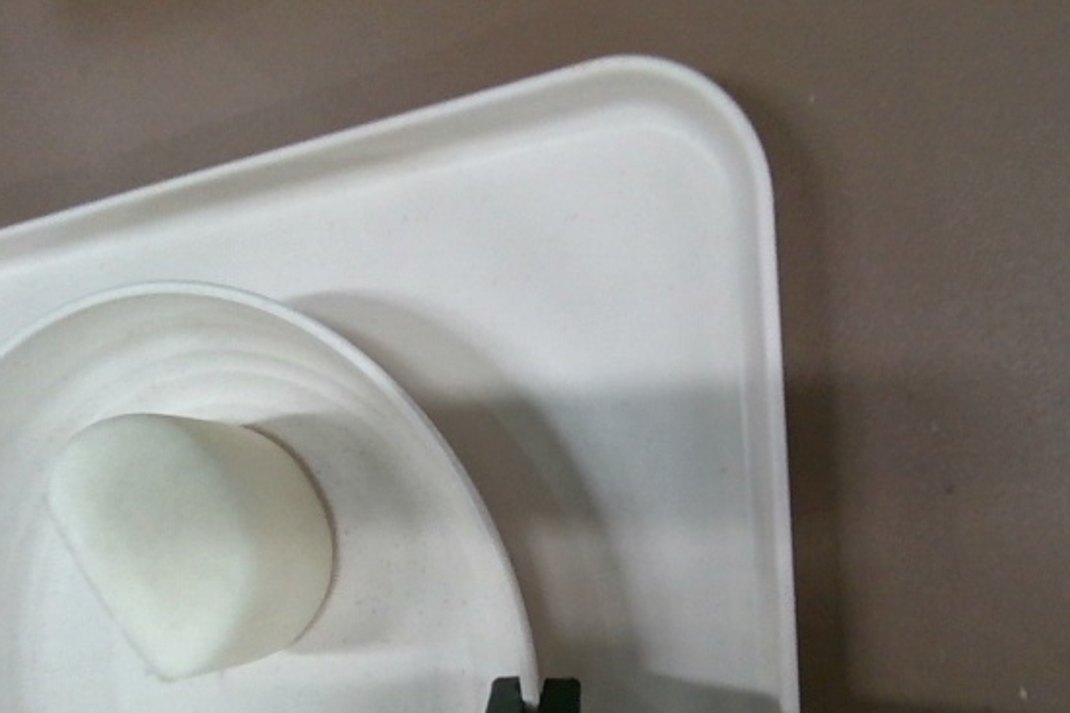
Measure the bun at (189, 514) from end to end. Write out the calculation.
Real size ≈ 6.2 cm
Endpoints: (127, 415), (276, 651)
Size in the image = √((276 - 127)² + (651 - 415)²) = 279 px
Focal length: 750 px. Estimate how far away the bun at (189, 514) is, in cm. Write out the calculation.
Distance = focal length · real size / size in the image = 750 · 6.2 / 279 = 16.7 cm
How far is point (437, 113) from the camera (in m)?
0.174
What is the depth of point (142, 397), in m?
0.192
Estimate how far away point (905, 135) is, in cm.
14.3
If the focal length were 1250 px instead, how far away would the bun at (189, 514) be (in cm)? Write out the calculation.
Distance = focal length · real size / size in the image = 1250 · 6.2 / 279 = 27.8 cm
